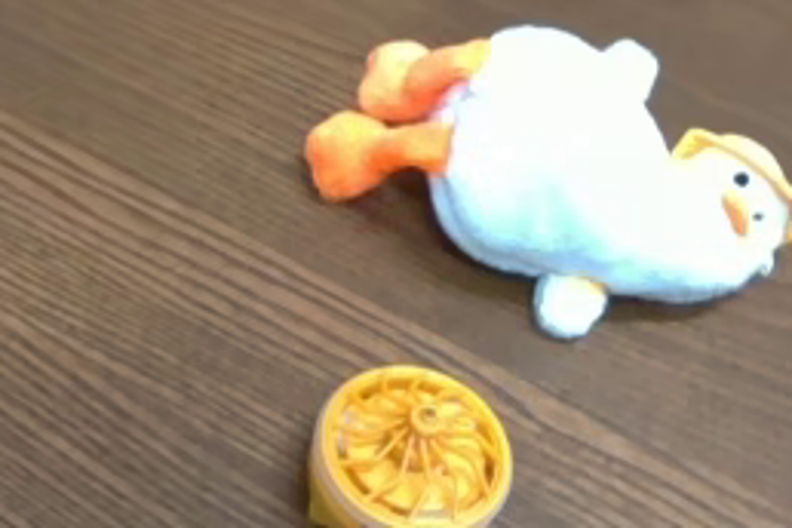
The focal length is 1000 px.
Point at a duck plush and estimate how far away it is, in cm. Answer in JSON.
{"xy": [600, 213], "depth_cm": 31.0}
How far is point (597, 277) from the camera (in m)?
0.325
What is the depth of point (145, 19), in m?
0.401
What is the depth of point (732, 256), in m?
0.334
